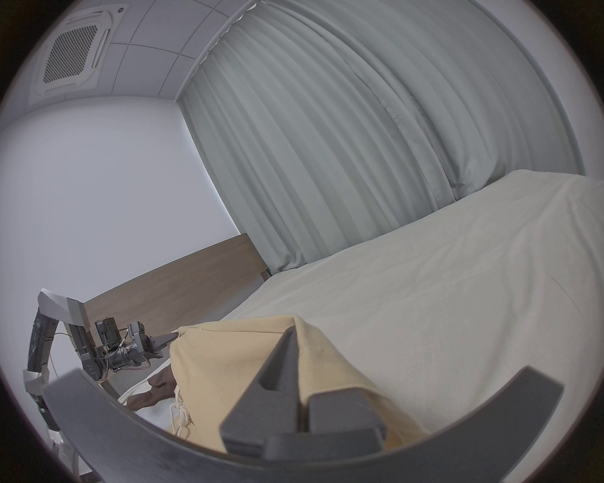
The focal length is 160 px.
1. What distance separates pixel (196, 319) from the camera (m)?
~0.86 m.
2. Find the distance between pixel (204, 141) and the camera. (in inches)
~52 in.
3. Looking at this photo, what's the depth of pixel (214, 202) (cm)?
~141 cm.
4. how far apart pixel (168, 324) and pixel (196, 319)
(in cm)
~18 cm.
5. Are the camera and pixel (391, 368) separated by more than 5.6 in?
Yes.
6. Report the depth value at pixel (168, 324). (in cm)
~71 cm.
